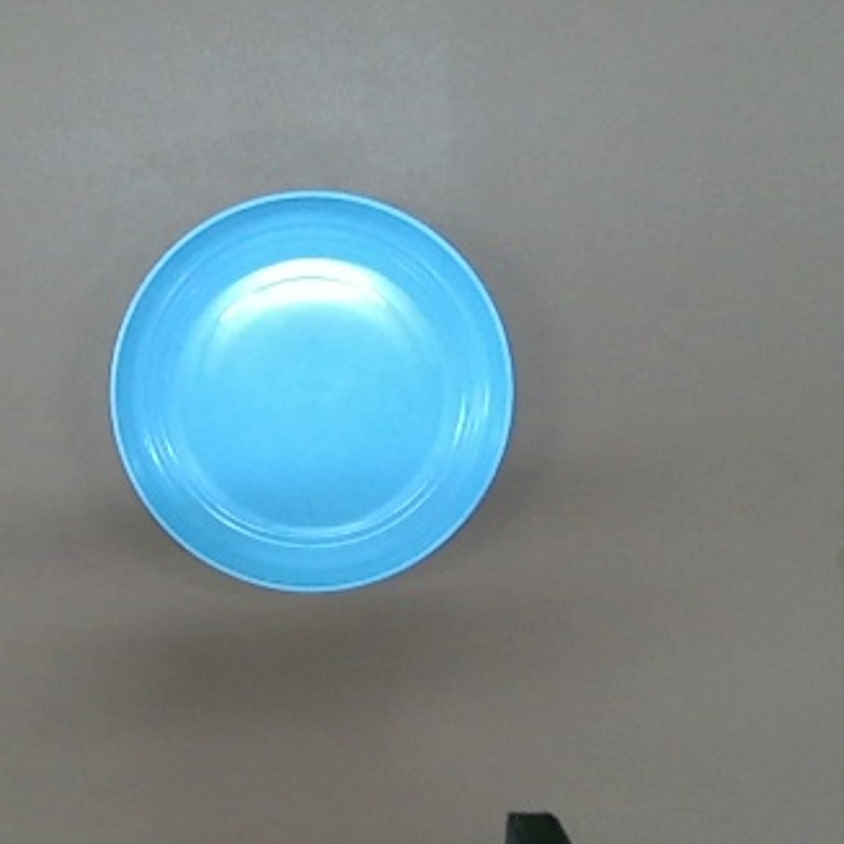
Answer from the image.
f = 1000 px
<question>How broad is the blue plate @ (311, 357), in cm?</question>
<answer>19.7</answer>
